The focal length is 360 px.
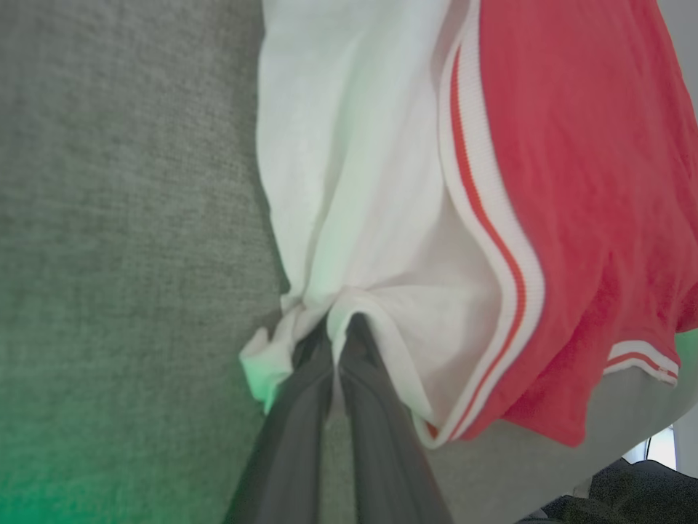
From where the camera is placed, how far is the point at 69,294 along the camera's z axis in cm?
6.0

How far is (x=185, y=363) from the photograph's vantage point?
0.073 meters

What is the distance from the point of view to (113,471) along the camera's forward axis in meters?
0.067

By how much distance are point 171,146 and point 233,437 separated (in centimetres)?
6.4

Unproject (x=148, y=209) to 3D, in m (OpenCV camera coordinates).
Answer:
(-0.039, -0.010, 0.068)

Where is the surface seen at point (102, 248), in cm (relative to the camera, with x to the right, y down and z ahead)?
(-4.5, -0.2, 6.3)

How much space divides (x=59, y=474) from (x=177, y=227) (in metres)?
0.050

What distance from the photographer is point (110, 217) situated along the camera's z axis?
0.210 feet

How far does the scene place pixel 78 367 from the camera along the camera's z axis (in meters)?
0.063

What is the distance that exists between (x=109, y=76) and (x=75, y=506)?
0.080 metres

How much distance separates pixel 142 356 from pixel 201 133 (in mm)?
47

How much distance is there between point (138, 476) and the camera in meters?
0.070

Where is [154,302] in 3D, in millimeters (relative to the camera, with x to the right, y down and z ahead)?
(-39, 8, 70)

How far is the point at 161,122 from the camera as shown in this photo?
0.224 feet

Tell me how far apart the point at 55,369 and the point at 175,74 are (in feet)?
0.197

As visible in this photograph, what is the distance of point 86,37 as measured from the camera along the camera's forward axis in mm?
59

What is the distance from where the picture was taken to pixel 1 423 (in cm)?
5.7

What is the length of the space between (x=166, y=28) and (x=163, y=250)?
0.144ft
